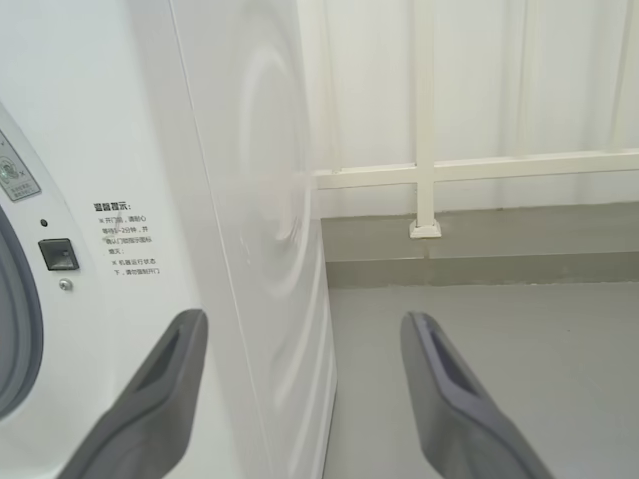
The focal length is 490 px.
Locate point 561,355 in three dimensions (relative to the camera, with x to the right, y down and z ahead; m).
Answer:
(0.416, 0.200, 0.849)

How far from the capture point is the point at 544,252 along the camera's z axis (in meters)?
1.070

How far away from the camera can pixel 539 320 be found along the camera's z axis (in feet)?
3.137

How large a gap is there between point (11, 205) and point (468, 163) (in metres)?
1.023

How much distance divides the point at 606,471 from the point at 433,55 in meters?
0.839

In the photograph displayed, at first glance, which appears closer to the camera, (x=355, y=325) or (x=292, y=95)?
(x=292, y=95)

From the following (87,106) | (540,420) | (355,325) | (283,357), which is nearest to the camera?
(87,106)

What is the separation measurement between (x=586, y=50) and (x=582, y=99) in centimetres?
9.7

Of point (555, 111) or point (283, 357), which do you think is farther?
point (555, 111)

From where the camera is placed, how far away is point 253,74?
0.411 meters

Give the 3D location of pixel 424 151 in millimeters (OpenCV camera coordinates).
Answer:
(239, -198, 1161)

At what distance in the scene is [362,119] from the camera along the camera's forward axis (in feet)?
3.866

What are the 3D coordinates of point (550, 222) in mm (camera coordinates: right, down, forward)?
(546, -38, 1200)

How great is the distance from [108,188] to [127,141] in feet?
0.098

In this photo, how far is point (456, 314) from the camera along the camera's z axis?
100.9cm

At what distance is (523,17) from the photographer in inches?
41.60

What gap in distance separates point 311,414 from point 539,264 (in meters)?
0.687

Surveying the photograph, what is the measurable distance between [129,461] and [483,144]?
47.01 inches

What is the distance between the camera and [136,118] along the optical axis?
24.6cm

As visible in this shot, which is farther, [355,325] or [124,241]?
[355,325]

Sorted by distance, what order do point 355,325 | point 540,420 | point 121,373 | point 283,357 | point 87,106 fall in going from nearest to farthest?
point 87,106 → point 121,373 → point 283,357 → point 540,420 → point 355,325

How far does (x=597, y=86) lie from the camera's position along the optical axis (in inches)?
42.67

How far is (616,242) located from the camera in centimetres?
106.7
